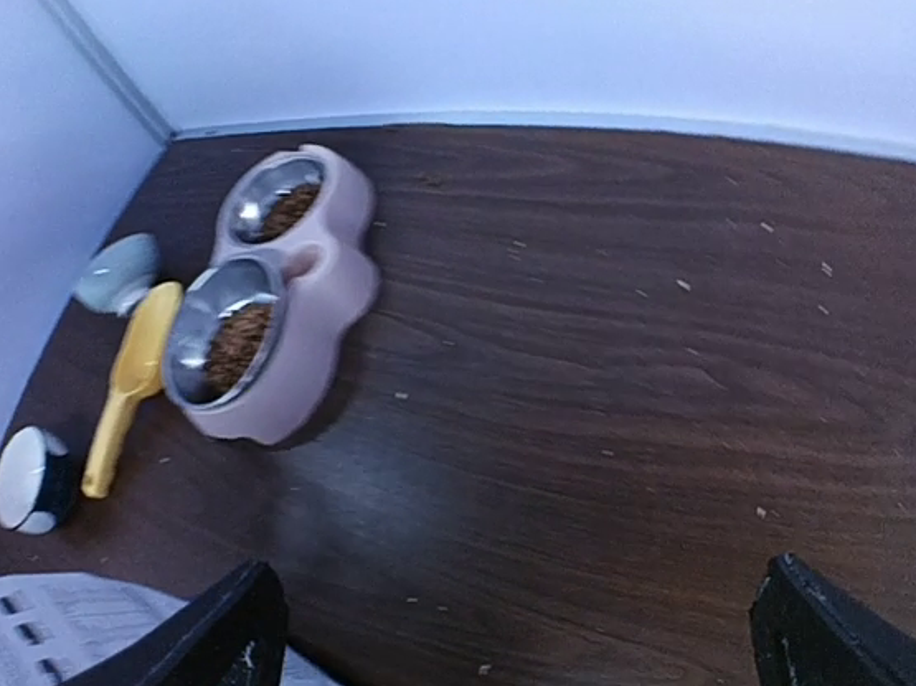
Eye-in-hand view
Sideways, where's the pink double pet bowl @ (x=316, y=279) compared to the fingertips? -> Left by 15.7 cm
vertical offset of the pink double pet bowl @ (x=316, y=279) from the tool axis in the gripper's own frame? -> Down by 7.0 cm
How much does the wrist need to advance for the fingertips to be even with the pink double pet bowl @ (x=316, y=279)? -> 33.6 cm
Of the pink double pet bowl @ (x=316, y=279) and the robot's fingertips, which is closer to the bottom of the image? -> The robot's fingertips
